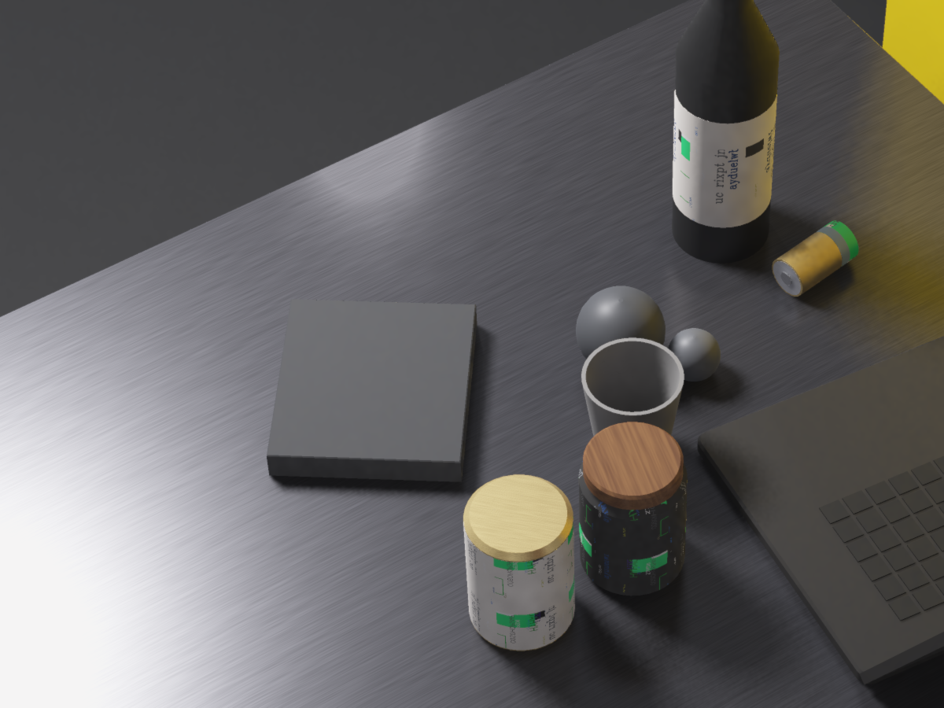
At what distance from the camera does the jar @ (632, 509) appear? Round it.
1.9 meters.
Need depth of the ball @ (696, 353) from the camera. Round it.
2.1 meters.
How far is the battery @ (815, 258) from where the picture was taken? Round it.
2.2 meters.
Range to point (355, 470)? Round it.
2.1 meters.
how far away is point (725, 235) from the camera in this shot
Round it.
2.2 meters.
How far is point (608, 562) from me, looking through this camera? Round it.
2.0 meters.
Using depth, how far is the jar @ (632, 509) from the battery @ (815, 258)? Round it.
0.3 meters.
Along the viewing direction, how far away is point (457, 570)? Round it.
2.0 meters.
